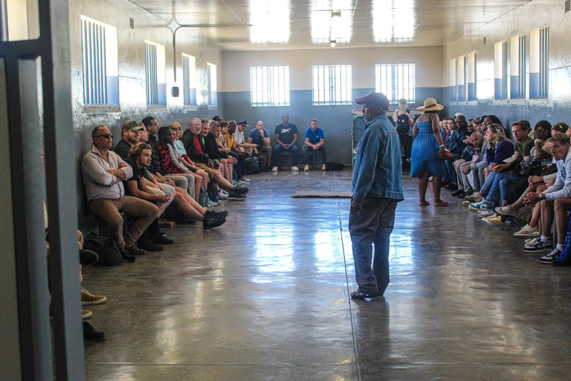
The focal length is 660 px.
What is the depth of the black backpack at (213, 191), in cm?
1033.6
